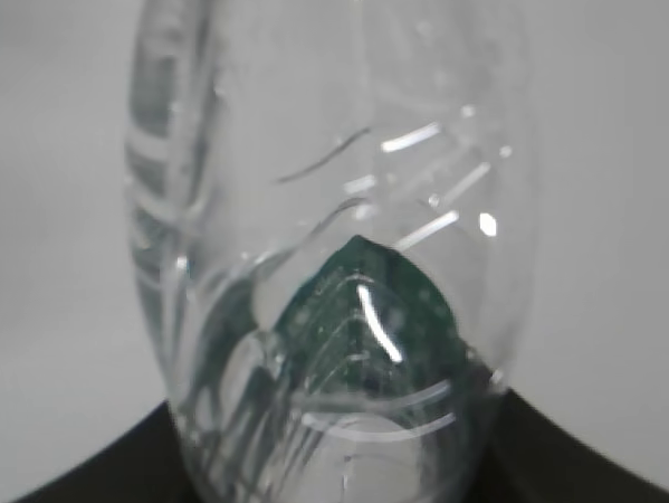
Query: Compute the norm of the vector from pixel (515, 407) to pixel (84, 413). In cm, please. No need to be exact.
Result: 32cm.
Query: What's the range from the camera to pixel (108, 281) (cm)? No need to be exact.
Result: 33cm.
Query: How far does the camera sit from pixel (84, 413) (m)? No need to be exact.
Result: 0.34m.
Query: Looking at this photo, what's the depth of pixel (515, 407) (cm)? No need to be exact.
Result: 8cm.
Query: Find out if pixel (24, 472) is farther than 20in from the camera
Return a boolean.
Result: False
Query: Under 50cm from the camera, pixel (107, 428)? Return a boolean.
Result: True
